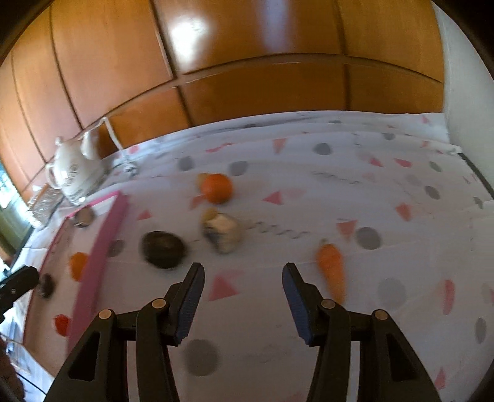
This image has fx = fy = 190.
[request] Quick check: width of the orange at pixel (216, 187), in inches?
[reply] approx. 1.6 in
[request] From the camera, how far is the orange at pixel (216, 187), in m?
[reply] approx. 0.222 m
